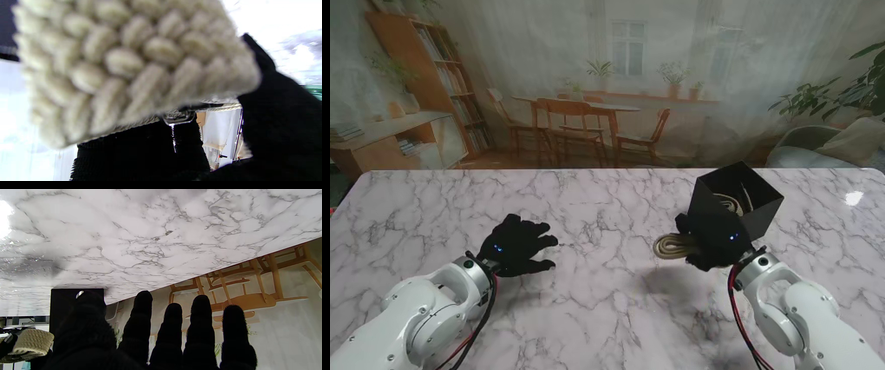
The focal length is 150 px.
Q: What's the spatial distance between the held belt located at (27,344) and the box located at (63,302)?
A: 20.9 centimeters.
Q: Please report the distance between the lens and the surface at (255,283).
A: 56.9 centimeters.
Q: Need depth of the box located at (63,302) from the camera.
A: 43.8 centimeters.
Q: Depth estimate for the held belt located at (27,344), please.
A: 24.3 centimeters.
